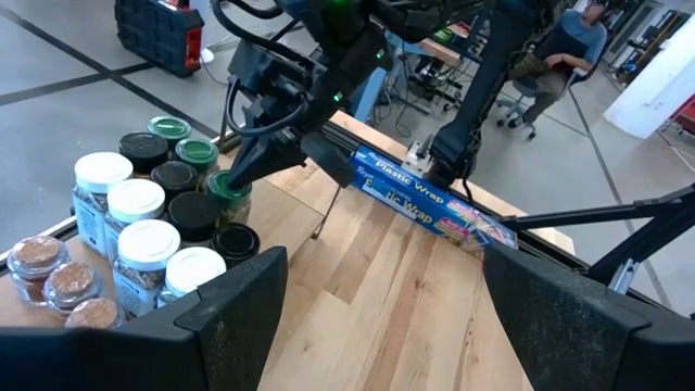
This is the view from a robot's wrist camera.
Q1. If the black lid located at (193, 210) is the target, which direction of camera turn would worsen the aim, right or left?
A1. Right.

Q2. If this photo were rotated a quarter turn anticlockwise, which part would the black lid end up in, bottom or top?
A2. Bottom.

